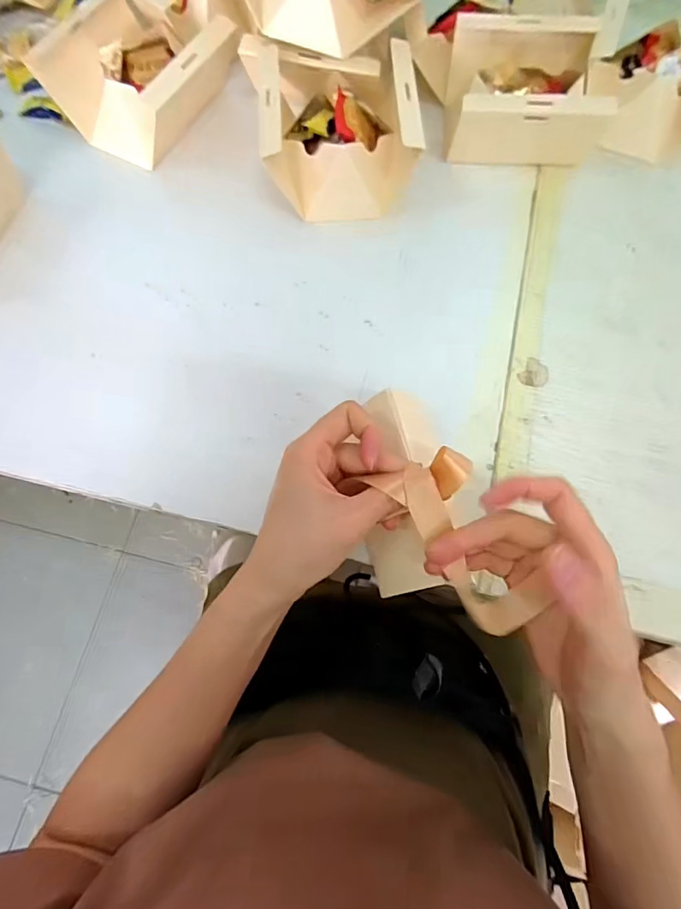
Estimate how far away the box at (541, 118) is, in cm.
44.1
